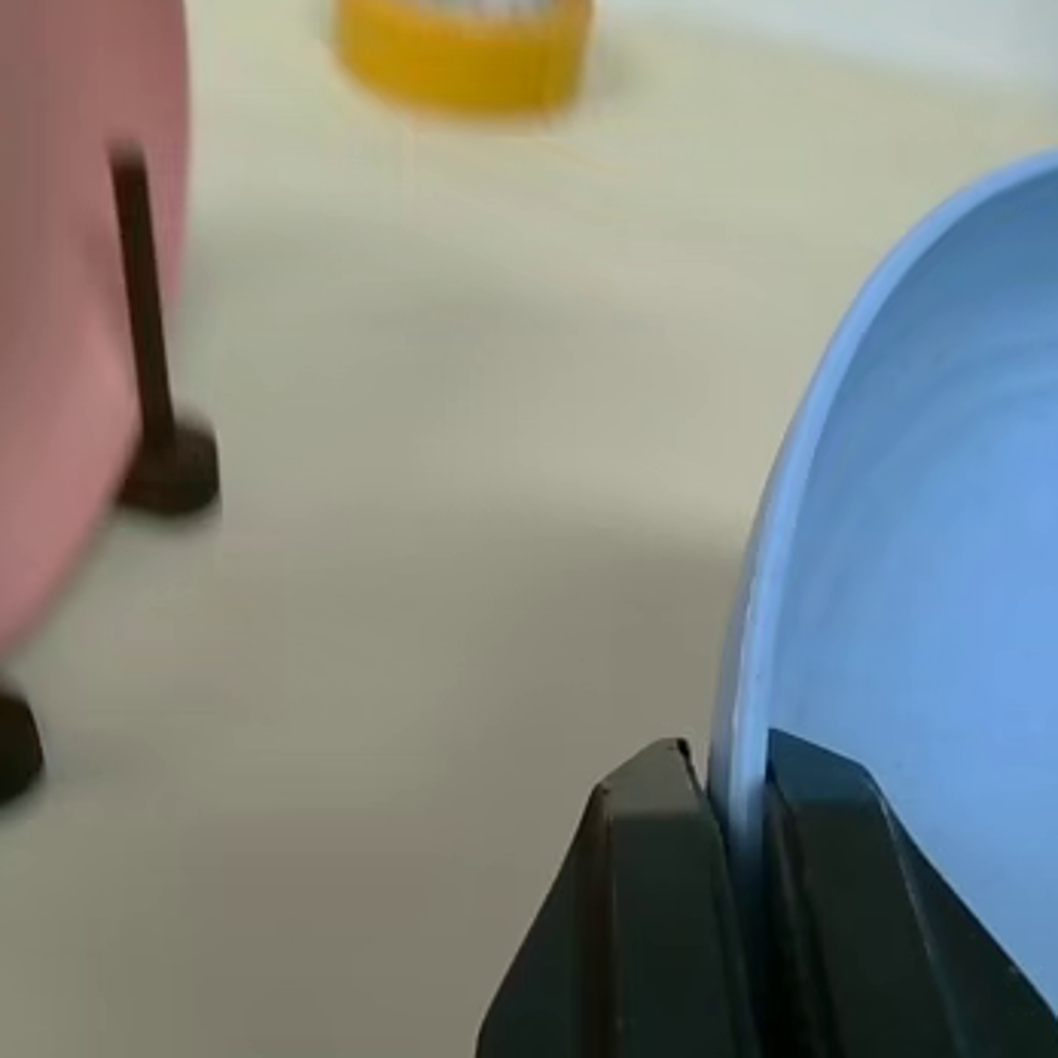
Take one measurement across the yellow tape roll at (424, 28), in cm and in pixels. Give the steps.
Real size ≈ 10.5 cm
Endpoints: (336, 28), (586, 28)
Size in the image = 586 − 336 = 250 px
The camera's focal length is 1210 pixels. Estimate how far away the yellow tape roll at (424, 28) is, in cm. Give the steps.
Distance = focal length × real size / size in the image = 1210 × 10.5 / 250 = 50.8 cm
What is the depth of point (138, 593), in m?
0.295
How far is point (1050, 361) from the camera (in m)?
0.149
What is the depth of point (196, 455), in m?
0.313
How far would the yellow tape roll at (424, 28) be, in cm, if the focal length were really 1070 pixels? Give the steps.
Distance = focal length × real size / size in the image = 1070 × 10.5 / 250 = 44.9 cm
